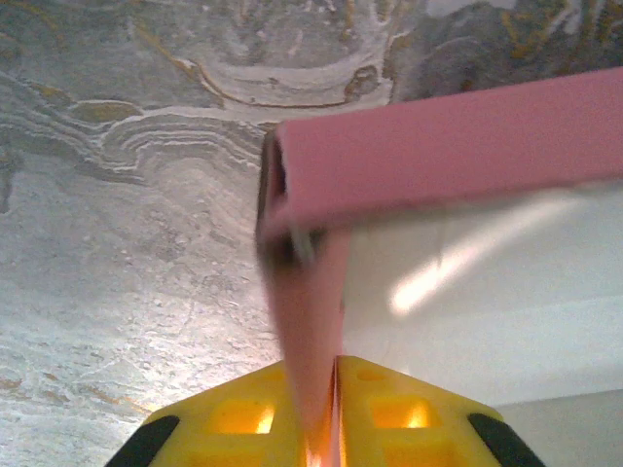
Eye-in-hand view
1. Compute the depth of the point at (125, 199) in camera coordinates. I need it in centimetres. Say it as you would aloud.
Eleven centimetres.
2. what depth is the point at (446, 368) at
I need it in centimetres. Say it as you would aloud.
Fifteen centimetres.
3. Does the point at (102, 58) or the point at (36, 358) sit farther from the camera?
The point at (36, 358).
